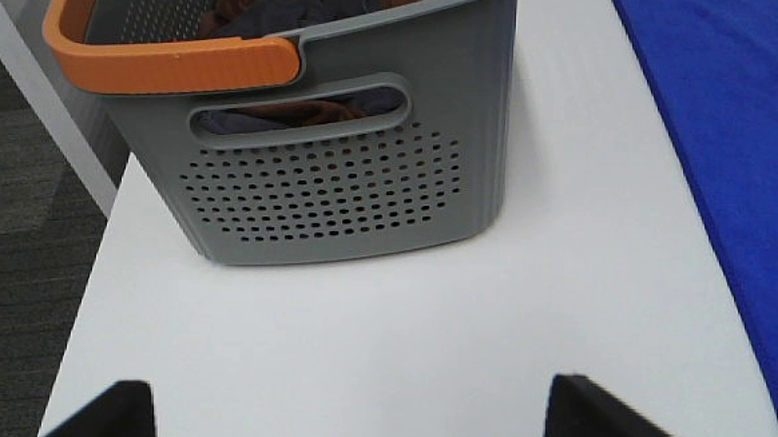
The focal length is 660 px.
what move, relative to the hand itself, reaches the orange handle near (165, 60)
Answer:
Left: 85 mm, then up: 45 mm, then forward: 233 mm
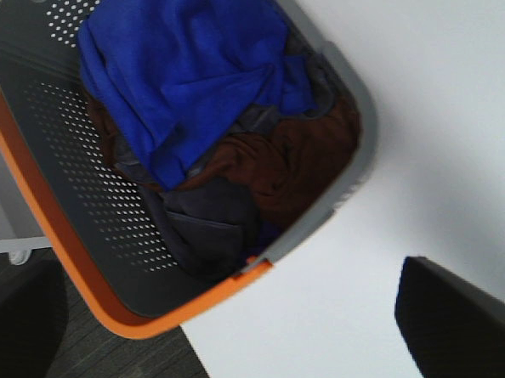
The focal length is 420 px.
what move, relative to the hand itself, reaches the royal-blue towel near (187, 74)
Answer:
Left: 43 mm, then up: 16 mm, then forward: 369 mm
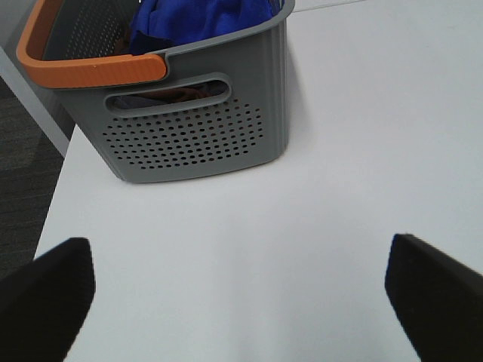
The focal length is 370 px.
what move, relative to the hand itself, reaches the orange handle near (83, 72)
Answer:
Left: 130 mm, then up: 33 mm, then forward: 227 mm
